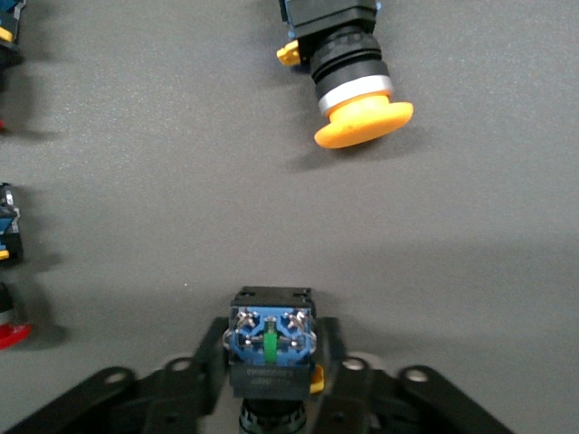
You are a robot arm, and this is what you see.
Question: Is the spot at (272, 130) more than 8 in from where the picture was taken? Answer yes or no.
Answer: no

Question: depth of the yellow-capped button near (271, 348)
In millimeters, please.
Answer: 134 mm

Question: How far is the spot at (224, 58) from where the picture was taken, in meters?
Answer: 0.155 m

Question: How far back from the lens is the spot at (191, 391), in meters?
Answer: 0.102 m

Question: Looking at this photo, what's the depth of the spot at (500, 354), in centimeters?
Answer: 16.0 cm

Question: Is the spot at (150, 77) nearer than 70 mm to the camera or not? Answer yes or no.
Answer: no

